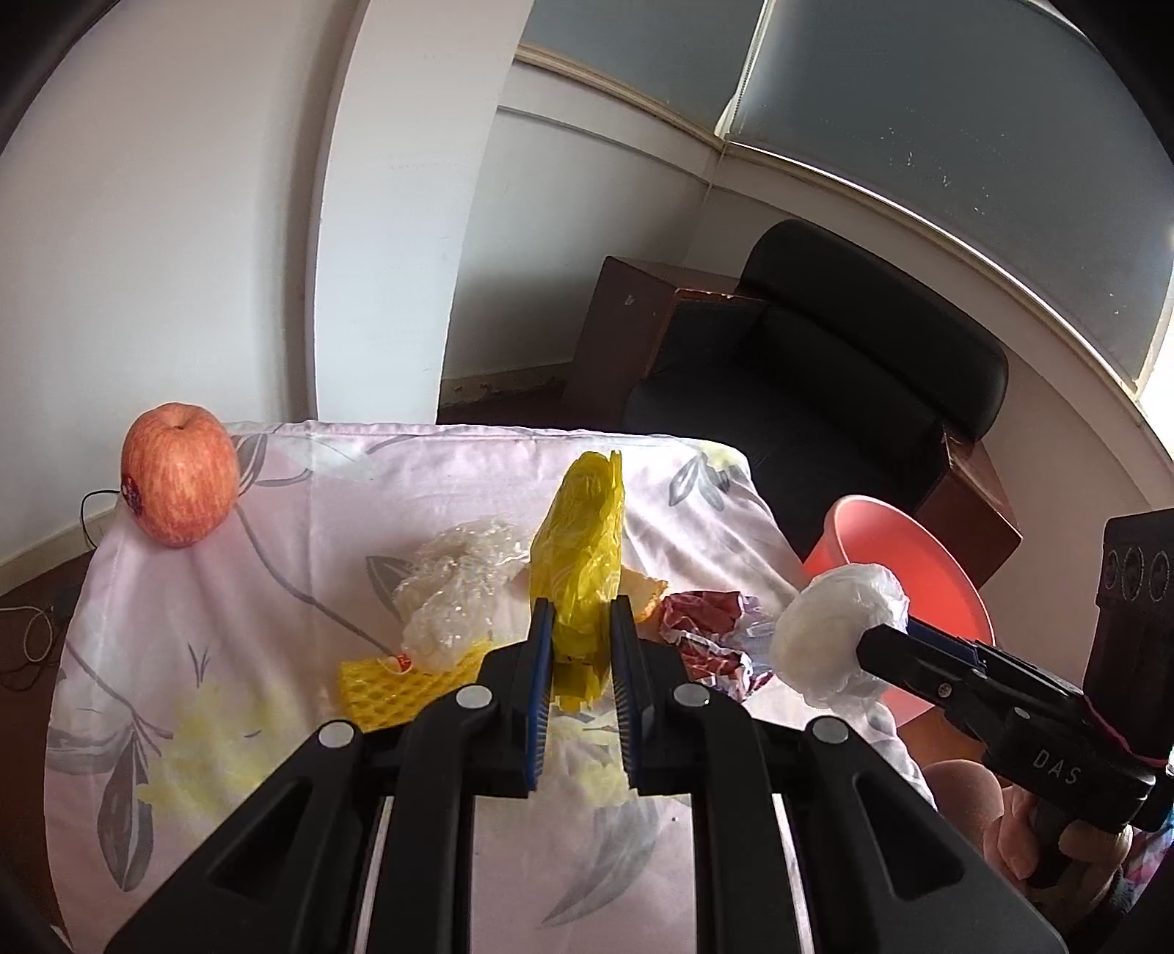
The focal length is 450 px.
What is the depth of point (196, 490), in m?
0.177
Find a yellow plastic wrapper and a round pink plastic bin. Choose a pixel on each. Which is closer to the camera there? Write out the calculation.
Yellow plastic wrapper: at (577, 544), depth: about 13.6 cm
Round pink plastic bin: at (862, 528), depth: about 40.6 cm
Comparison: 13.6 < 40.6
Closer to the camera: yellow plastic wrapper
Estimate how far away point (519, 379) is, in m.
1.346
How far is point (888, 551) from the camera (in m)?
0.412
